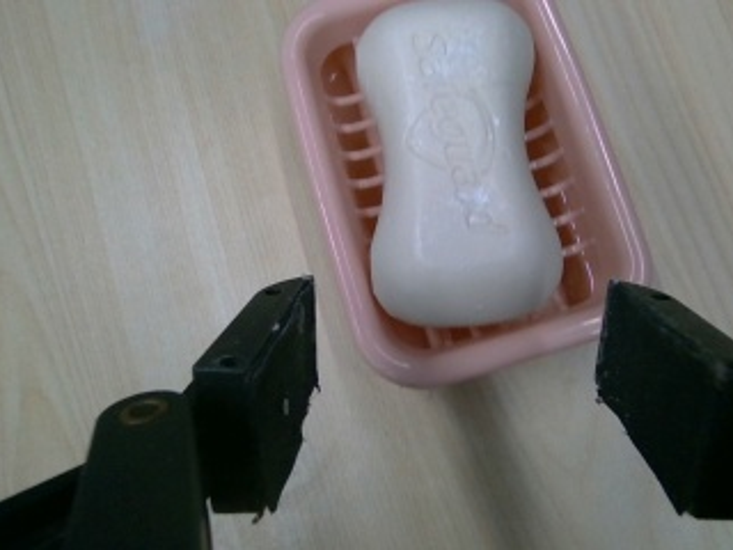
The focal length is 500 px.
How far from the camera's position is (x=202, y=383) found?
7.0 cm

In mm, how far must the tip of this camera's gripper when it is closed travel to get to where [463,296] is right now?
15

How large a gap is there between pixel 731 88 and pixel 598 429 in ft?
0.426

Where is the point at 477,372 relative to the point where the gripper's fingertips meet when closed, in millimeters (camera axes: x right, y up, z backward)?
(12, -20, -23)

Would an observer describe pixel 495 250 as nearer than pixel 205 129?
Yes

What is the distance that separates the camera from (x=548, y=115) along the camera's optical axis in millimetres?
151

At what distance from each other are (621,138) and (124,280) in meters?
0.183

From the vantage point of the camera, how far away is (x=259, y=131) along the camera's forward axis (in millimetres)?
185

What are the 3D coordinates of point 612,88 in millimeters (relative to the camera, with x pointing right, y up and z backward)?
(89, 67, -171)

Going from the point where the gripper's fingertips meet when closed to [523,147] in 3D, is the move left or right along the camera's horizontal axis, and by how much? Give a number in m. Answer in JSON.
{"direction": "right", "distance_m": 0.023}

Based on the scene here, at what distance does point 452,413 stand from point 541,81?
11.0 centimetres

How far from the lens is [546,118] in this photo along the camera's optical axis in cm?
15.3

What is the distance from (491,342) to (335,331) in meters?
0.057

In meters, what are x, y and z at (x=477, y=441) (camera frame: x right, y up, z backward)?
(0.037, -0.054, -0.160)

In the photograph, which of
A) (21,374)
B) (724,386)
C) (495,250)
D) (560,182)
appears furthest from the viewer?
(21,374)

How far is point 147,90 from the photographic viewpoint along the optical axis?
0.194 meters

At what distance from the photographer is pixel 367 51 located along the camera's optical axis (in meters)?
0.138

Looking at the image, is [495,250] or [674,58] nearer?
[495,250]

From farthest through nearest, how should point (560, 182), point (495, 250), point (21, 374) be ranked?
point (21, 374)
point (560, 182)
point (495, 250)

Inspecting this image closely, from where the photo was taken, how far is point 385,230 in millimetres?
132

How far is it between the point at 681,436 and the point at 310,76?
13.3 centimetres

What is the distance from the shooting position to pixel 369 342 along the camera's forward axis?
13.7 cm

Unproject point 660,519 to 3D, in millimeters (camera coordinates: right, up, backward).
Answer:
(94, -78, -150)

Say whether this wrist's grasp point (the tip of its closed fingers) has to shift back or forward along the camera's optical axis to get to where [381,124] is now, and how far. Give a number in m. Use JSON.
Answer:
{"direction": "forward", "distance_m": 0.025}

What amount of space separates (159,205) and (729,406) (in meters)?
0.179

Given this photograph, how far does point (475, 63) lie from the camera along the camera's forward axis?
0.129m
